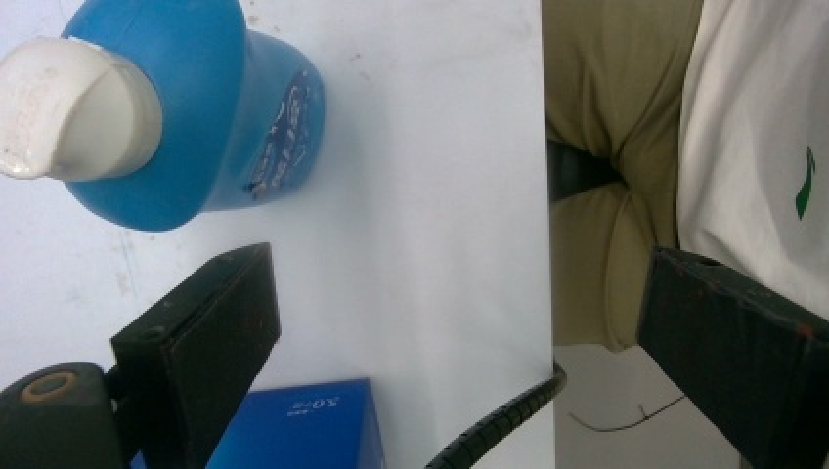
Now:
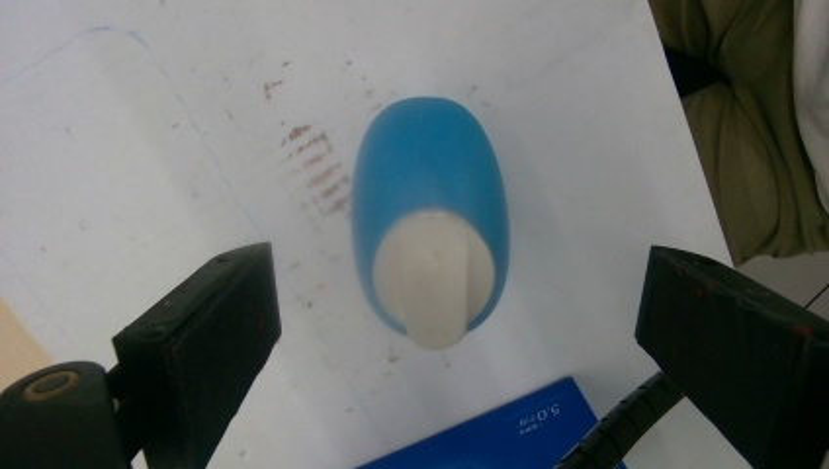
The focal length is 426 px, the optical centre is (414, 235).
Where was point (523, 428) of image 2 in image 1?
[293, 411]
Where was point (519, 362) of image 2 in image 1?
[320, 346]
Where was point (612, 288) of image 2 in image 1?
[433, 301]
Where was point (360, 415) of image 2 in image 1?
hidden
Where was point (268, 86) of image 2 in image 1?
out of view
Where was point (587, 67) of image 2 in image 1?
[470, 78]
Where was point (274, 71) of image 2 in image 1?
out of view
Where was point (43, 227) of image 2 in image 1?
out of view
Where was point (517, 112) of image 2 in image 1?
[392, 95]
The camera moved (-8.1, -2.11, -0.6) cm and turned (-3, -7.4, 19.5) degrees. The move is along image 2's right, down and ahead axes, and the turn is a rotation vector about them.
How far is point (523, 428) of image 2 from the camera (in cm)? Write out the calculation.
Match in image 1: (293, 411)
Lens distortion: small
Corrected for the turn = (293, 411) rotated by (3, 7.4, -19.5) degrees = (410, 403)
Shift in x = 410 - 523 = -113 px
Pixels from centre = 410 - 414 = -4 px
Depth = (focal length * move right - pixels from centre * move ahead) / shift = (426 * (-8.1) - (-4) * (-0.6)) / (-113) = (-3450.6 - 2.4) / (-113) = -3453 / (-113) = 30.6 cm
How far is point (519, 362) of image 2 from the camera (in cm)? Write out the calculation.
Match in image 1: (320, 346)
Lens distortion: small
Corrected for the turn = (320, 346) rotated by (3, 7.4, -19.5) degrees = (414, 337)
Shift in x = 414 - 519 = -105 px
Pixels from centre = 414 - 414 = 0 px
Depth = (focal length * move right - pixels from centre * move ahead) / shift = (426 * (-8.1) - 0 * (-0.6)) / (-105) = (-3450.6 - 0) / (-105) = -3450.6 / (-105) = 32.9 cm
